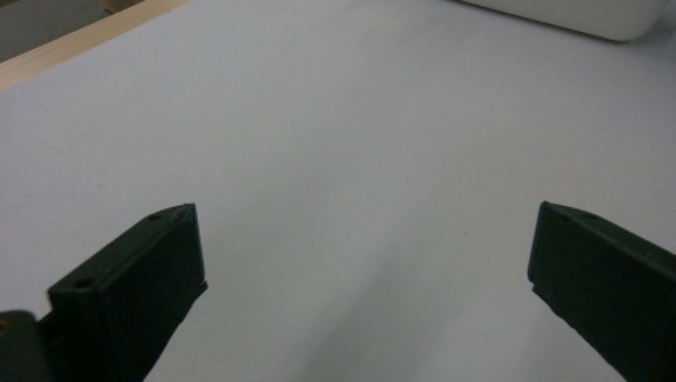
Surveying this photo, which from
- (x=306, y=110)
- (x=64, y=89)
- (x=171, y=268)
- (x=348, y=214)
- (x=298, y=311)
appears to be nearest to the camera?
(x=171, y=268)

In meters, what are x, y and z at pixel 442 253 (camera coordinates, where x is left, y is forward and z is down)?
(-0.056, 0.185, 0.033)

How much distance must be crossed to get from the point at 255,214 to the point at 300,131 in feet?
0.238

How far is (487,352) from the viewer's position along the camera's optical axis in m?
0.155

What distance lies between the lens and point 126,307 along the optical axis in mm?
63

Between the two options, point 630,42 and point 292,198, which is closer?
point 292,198

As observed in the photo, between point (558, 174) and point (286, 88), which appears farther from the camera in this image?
point (286, 88)

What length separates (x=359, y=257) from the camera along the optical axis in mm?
185

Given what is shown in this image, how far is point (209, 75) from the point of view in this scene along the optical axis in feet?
0.948

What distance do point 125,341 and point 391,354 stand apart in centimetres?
12.2

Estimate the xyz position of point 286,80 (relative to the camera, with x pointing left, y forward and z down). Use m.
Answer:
(0.042, 0.281, -0.090)

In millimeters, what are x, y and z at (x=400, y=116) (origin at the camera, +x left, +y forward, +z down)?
(-45, 250, -54)

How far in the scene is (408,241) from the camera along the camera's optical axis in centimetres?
19.0

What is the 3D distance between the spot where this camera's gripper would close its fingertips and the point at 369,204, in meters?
0.092

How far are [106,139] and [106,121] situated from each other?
21mm

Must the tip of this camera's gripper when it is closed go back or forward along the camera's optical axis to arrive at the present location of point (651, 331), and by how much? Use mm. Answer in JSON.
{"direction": "back", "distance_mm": 51}

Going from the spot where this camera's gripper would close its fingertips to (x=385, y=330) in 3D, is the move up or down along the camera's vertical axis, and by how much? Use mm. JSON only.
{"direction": "down", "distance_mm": 58}

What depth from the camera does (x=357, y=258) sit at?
0.185m

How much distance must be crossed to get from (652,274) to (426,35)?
0.299 metres

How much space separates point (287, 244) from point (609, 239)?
0.149m

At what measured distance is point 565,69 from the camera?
276 mm

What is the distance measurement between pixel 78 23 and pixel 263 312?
2.132 meters

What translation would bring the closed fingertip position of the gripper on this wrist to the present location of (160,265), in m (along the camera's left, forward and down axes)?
(0.047, -0.040, 0.008)

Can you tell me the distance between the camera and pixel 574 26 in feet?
0.967

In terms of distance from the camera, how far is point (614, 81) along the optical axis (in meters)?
0.264

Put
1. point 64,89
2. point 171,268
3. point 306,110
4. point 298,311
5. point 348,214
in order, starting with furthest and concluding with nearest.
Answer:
point 64,89, point 306,110, point 348,214, point 298,311, point 171,268
